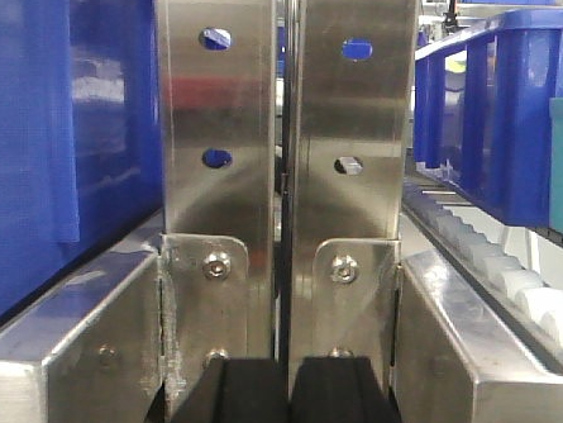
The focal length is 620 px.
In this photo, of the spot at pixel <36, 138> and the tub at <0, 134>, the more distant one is the spot at pixel <36, 138>.
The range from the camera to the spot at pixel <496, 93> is 54.7 cm.
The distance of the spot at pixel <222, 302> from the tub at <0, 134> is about 11.2 cm.
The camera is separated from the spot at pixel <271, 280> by 27.2 cm.
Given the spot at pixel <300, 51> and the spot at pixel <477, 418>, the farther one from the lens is the spot at pixel <300, 51>.
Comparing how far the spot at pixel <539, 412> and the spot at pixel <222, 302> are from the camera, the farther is the spot at pixel <222, 302>.
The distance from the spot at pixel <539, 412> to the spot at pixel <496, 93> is 44.1 cm.
